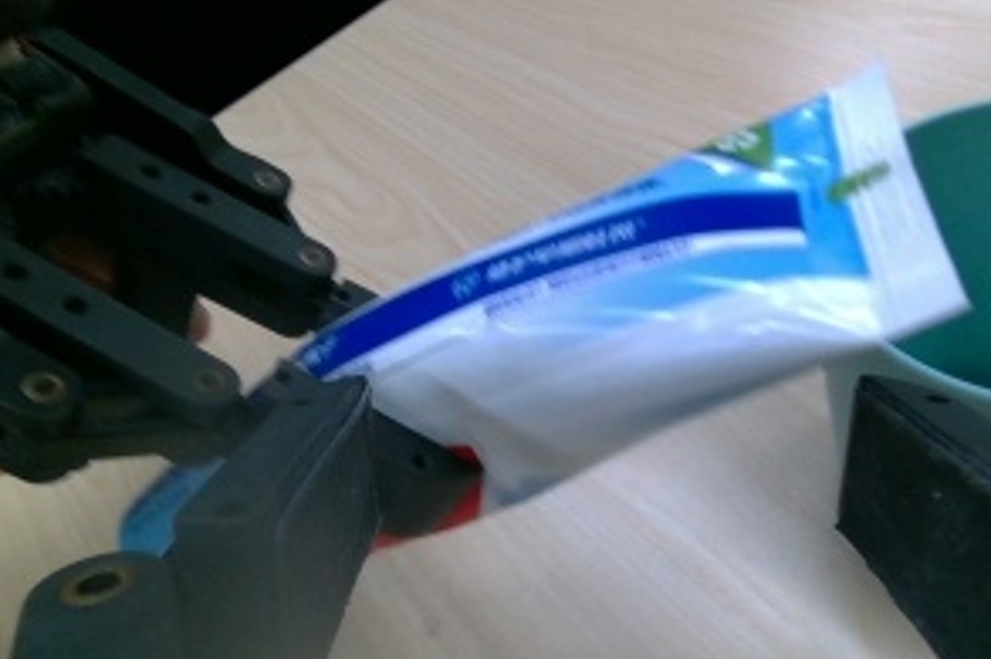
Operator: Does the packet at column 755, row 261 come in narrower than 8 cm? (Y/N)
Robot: Y.
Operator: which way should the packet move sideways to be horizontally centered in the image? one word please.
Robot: Left.
